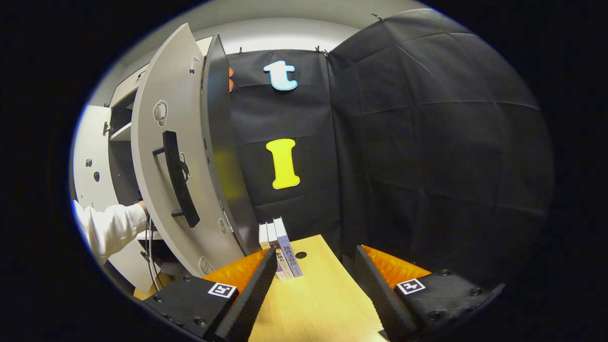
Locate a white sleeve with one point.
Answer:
(109, 229)

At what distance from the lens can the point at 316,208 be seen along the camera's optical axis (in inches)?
41.92

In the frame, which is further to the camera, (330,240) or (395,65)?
(330,240)

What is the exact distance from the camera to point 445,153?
37.6 centimetres

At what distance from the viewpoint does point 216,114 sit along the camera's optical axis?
16.69 inches

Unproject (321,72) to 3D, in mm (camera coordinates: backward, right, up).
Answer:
(-950, 110, 792)

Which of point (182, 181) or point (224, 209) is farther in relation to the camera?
point (224, 209)

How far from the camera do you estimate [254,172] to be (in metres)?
0.909

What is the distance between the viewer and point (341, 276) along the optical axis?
528 millimetres

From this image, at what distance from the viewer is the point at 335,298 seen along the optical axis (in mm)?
404

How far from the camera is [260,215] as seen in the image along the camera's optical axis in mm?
947

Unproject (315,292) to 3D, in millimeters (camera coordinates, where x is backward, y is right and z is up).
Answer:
(-453, 34, -520)

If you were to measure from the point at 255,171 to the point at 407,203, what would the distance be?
0.801 metres

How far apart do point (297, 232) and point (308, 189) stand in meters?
0.356

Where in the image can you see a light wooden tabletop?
(316,305)

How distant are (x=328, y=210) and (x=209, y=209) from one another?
905 mm

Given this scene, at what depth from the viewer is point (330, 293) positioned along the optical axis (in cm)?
43.6

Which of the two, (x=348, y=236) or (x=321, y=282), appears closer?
(x=321, y=282)

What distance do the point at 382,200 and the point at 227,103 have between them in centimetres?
86.5

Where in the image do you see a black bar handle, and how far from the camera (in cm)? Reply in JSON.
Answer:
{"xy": [177, 177], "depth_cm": 16.5}
